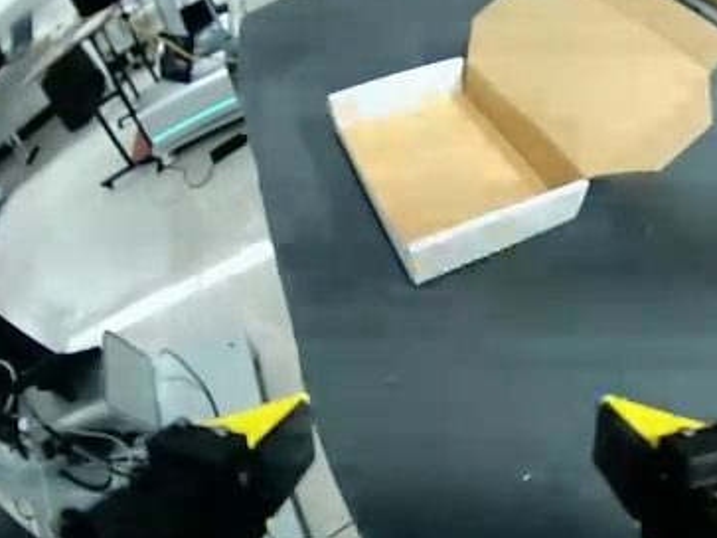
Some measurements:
> Pick the farther one: the surface at (210,252) or the box located at (439,161).
Probably the surface at (210,252).
> Does the camera see the surface at (283,329) from a shorter distance than the surface at (522,317)?
No
> checking depth order, the surface at (431,101) or the surface at (291,378) nearer the camera?
The surface at (431,101).
